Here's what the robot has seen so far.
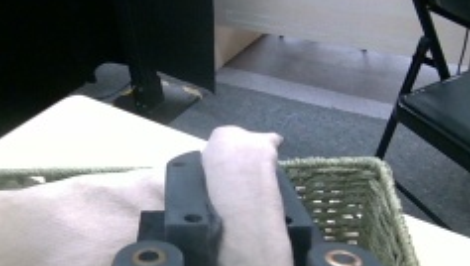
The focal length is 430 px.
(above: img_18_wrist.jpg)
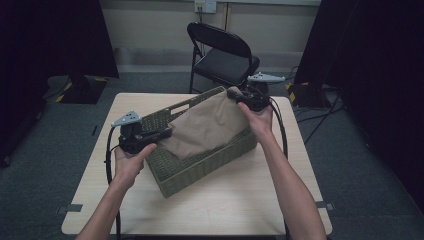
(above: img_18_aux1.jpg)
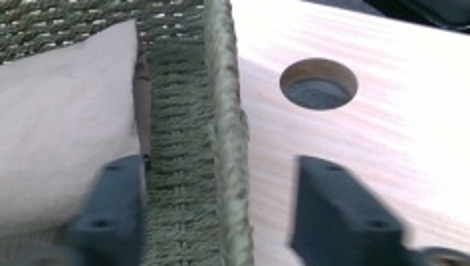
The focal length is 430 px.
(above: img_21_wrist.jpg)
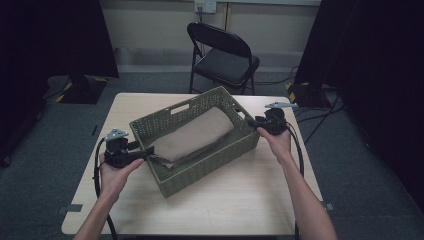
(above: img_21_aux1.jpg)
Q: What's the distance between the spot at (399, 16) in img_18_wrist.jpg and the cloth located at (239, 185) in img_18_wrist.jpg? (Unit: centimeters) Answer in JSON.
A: {"answer_cm": 149}
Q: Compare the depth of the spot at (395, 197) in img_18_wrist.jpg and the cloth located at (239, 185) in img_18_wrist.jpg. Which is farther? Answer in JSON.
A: {"answer": "spot at (395, 197) in img_18_wrist.jpg"}
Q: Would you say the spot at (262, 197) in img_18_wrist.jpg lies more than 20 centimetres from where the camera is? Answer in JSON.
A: {"answer": false}
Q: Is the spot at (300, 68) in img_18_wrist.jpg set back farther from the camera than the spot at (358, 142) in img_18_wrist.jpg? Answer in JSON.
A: {"answer": true}
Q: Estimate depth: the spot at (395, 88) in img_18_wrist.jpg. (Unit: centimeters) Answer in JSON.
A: {"answer_cm": 180}
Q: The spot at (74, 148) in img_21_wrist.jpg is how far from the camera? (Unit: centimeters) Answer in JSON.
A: {"answer_cm": 19}
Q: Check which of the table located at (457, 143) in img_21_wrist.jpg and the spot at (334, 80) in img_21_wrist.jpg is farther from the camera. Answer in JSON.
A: {"answer": "spot at (334, 80) in img_21_wrist.jpg"}
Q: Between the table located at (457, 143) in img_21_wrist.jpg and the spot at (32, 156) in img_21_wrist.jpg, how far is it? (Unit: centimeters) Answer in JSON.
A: {"answer_cm": 23}
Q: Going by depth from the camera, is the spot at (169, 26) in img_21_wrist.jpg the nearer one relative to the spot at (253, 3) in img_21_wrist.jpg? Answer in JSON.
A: {"answer": true}
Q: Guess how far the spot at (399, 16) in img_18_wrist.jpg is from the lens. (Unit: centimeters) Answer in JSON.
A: {"answer_cm": 145}
